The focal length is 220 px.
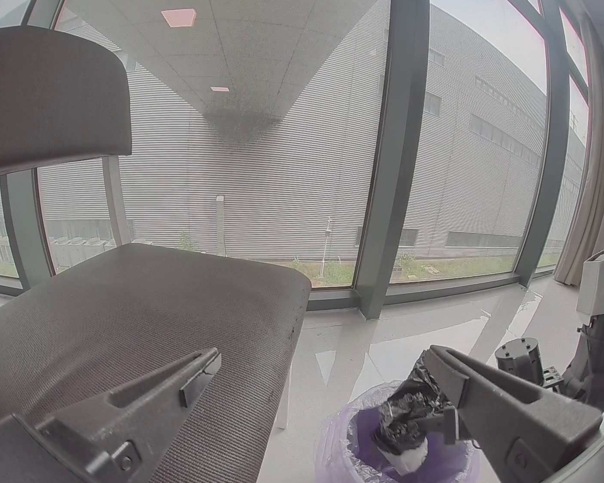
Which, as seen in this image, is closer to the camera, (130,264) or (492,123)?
(130,264)

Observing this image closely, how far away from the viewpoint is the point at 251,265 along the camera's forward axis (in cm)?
34.7

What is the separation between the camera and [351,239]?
0.924 metres

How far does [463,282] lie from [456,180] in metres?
0.644

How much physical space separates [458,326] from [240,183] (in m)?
1.121

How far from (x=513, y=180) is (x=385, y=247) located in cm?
107.7

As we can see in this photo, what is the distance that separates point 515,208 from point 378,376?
1.383 metres

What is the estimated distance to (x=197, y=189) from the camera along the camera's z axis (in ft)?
2.413

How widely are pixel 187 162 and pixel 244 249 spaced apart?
38.2 cm

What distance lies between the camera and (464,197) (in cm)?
95.3

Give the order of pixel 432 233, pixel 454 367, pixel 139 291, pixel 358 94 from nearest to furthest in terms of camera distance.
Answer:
pixel 454 367, pixel 139 291, pixel 358 94, pixel 432 233

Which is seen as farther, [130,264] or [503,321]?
[503,321]

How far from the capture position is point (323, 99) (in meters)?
0.696

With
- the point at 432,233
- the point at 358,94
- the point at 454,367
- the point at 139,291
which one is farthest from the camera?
the point at 432,233

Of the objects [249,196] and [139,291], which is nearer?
[139,291]

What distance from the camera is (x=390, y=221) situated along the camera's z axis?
0.742m

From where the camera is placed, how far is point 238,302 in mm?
250

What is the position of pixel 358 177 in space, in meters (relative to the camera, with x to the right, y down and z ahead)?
(0.218, -0.247, 0.828)

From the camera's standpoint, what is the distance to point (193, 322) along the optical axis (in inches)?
8.33

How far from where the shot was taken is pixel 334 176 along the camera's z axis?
811mm

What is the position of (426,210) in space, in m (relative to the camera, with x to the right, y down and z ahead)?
(0.576, -0.146, 0.938)

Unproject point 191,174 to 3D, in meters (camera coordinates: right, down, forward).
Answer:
(-0.384, -0.231, 0.711)

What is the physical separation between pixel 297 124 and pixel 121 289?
69.7cm
